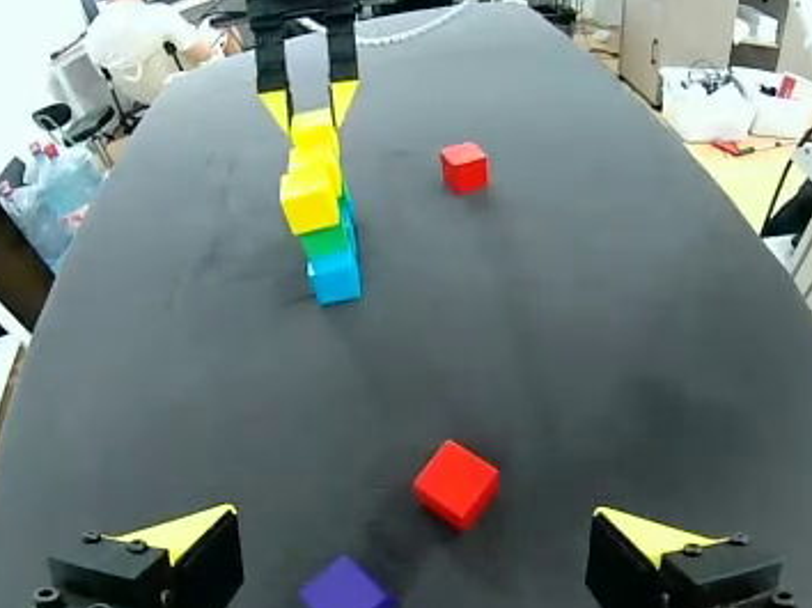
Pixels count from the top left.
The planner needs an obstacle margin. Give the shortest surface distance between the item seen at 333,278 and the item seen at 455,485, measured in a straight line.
0.14 m.
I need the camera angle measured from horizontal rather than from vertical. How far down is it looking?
49°.
